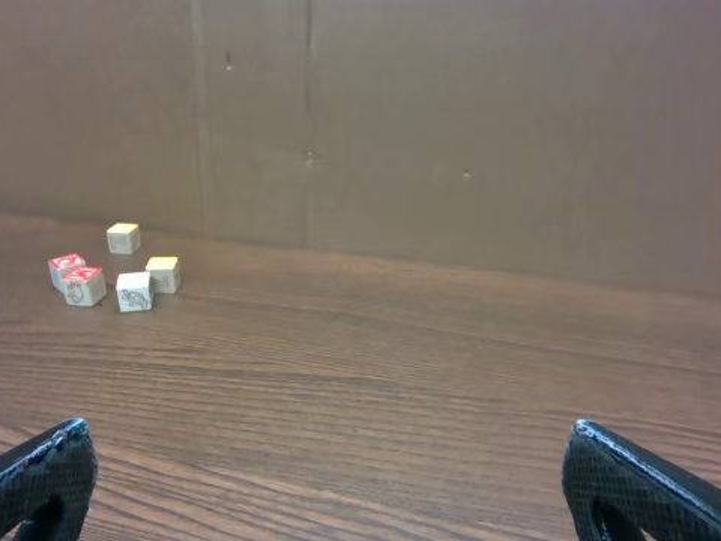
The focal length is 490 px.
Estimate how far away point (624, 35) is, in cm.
48.2
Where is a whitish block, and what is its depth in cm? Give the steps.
Position in the image: (84, 286)
Opposite edges: (81, 268), (87, 305)
Span in pixels = √((87 - 81)² + (305 - 268)²) = 37 px
Actual span ≈ 3.8 cm
Distance from the camera = focal length · actual span / span in pixels = 490 · 3.8 / 37 = 50.3 cm
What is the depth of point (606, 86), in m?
0.504
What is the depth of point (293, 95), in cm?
58.0
